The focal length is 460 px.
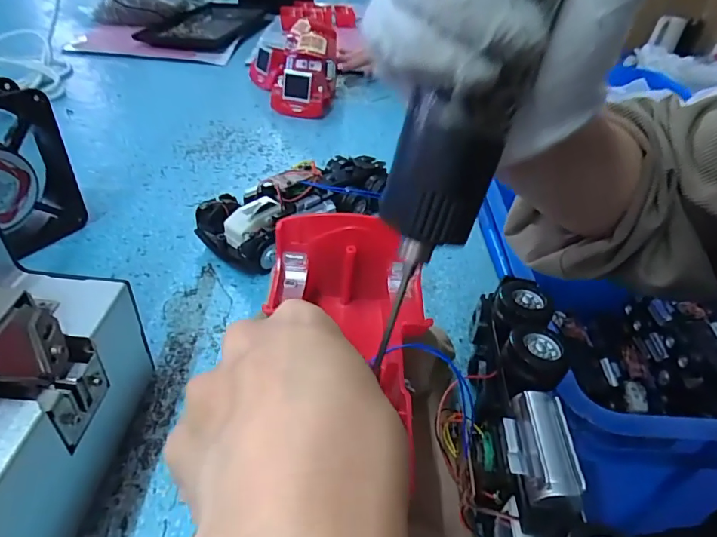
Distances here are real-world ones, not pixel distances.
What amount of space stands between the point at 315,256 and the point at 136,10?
0.879 meters

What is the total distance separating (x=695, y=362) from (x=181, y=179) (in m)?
0.726

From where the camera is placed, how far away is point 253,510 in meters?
0.094

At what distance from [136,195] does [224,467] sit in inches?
15.68

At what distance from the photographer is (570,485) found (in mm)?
181

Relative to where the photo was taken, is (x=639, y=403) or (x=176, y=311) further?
(x=639, y=403)

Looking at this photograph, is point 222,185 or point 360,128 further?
point 360,128

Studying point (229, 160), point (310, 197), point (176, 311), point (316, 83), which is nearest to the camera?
point (176, 311)

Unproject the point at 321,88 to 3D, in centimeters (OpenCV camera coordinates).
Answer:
(-5.0, -24.8, 63.3)

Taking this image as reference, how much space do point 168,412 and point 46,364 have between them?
0.091m

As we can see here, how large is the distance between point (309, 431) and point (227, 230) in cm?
29.2

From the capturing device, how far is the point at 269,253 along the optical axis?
363mm

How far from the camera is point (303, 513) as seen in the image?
3.58 inches

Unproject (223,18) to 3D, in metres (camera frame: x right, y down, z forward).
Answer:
(-0.302, -0.558, 1.025)

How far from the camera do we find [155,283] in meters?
0.355

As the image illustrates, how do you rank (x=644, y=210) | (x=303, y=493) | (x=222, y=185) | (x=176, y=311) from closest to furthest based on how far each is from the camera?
(x=303, y=493), (x=644, y=210), (x=176, y=311), (x=222, y=185)

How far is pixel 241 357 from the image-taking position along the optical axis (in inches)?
5.71

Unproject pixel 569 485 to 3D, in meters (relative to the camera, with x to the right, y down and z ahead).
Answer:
(0.083, 0.085, 0.181)

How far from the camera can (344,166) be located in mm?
462

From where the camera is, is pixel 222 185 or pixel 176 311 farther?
pixel 222 185

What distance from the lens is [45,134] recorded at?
0.346m

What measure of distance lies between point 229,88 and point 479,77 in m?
0.634

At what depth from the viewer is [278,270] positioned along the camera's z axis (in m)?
0.225
